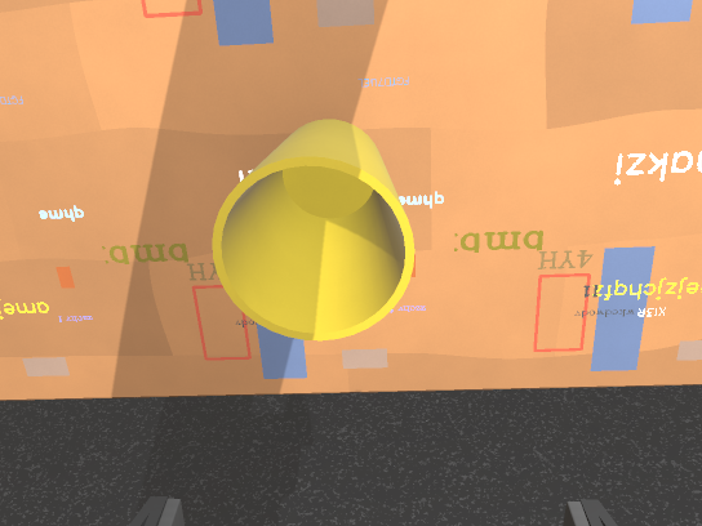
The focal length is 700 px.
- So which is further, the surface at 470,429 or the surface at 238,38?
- the surface at 470,429
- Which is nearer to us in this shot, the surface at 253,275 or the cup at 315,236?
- the surface at 253,275
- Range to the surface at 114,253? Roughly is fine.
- 33 cm
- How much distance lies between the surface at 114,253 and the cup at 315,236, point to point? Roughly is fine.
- 10 cm
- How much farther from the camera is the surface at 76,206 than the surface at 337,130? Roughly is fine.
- 5 cm
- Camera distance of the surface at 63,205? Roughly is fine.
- 32 cm
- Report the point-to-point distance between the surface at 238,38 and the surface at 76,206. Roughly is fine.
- 11 cm
